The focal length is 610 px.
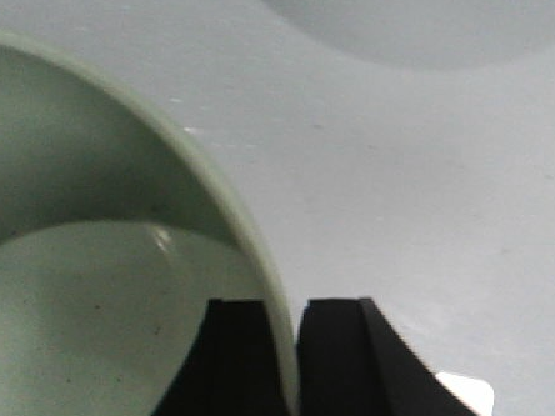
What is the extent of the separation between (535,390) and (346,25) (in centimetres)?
14.0

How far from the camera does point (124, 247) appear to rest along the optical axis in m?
0.164

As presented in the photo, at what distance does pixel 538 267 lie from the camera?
0.212 m

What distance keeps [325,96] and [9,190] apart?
10.8cm

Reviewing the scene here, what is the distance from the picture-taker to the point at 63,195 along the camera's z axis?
16.0 cm

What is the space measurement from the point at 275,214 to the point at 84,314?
0.077m

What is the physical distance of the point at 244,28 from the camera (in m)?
0.214

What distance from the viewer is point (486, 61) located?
210 mm

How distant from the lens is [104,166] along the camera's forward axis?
0.514 feet

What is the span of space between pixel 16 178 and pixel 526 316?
0.167 meters

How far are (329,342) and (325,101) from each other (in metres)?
0.125

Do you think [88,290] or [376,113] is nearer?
[88,290]

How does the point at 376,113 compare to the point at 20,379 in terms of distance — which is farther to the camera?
the point at 376,113

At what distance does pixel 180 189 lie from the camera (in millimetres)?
161

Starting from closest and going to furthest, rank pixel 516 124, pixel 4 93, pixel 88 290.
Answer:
pixel 4 93 < pixel 88 290 < pixel 516 124

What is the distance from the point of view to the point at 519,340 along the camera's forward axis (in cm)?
21.3

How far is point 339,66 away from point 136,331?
0.112 meters

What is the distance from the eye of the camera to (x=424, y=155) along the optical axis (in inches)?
8.36

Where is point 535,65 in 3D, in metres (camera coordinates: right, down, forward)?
(0.088, -0.049, 0.209)

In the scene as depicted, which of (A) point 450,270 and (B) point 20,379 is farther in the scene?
(A) point 450,270

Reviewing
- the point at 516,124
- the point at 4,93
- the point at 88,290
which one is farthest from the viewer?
the point at 516,124

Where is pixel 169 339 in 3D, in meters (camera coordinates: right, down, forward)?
(-0.028, 0.034, 0.163)

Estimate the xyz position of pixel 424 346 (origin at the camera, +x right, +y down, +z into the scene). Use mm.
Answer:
(51, 48, 215)
